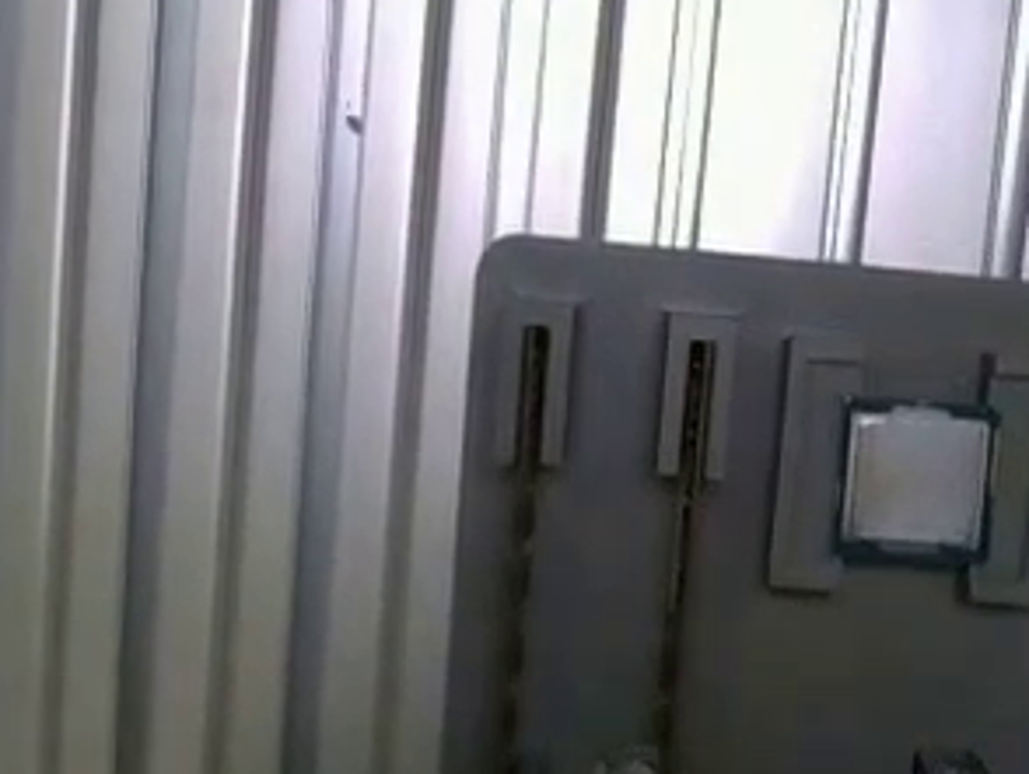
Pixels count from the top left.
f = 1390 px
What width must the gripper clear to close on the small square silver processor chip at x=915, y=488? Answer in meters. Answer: About 0.033 m across.
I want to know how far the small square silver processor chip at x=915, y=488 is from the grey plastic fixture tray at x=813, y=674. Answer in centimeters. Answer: Looks like 5.2 cm.
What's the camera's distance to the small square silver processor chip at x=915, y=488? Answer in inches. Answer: The small square silver processor chip at x=915, y=488 sits about 12.5 in away.
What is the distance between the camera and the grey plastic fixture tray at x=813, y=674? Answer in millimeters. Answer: Looks like 330 mm.
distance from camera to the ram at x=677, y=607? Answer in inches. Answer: 12.8 in, roughly.
